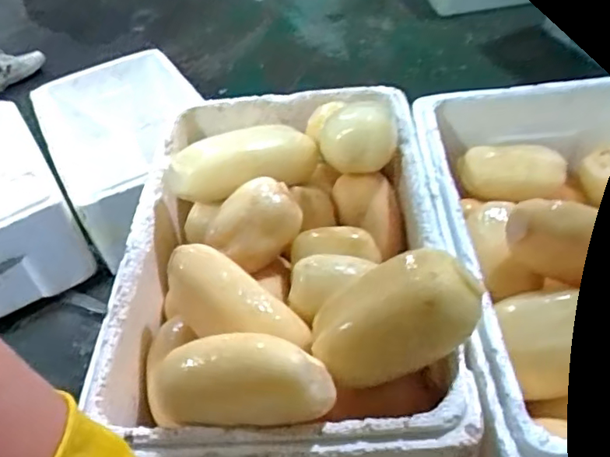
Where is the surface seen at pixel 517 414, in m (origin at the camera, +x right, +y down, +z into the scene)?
(0.144, 0.127, 0.394)

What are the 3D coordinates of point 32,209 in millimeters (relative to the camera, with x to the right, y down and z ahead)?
(-441, -31, 936)

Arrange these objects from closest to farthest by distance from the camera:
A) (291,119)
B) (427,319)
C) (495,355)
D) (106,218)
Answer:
1. (427,319)
2. (495,355)
3. (291,119)
4. (106,218)

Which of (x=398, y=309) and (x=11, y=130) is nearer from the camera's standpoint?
(x=398, y=309)

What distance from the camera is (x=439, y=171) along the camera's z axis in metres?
0.588

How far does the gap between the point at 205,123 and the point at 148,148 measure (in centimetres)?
64.3

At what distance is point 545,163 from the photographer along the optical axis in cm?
64.7

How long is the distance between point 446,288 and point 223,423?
180 millimetres

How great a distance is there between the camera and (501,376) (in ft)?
1.361

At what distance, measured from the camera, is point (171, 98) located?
124.5 cm

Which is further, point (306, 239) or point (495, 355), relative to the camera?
point (306, 239)

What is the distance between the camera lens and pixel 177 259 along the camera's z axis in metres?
0.498

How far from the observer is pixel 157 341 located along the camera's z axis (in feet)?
1.746

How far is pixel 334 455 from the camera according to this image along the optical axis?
0.395m

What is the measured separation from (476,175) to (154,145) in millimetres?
857

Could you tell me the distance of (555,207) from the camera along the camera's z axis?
0.501 metres

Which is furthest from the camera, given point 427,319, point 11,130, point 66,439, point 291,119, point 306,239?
point 11,130

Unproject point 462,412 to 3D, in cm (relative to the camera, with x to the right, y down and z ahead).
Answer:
(10.8, 12.7, 39.8)

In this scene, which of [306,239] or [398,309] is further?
[306,239]

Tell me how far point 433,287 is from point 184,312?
0.226m

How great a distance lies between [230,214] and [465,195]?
0.290 meters

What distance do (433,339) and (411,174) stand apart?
0.240 metres

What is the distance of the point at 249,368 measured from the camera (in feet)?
1.251
